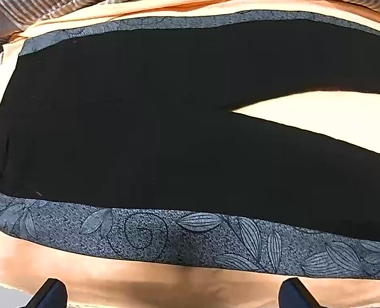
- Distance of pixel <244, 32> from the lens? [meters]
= 0.336
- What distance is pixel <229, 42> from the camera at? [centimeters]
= 33.5
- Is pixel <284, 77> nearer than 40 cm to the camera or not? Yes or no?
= yes
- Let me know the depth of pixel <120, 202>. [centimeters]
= 27.6
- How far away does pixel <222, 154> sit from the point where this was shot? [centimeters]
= 28.1
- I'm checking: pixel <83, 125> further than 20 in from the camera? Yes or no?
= no
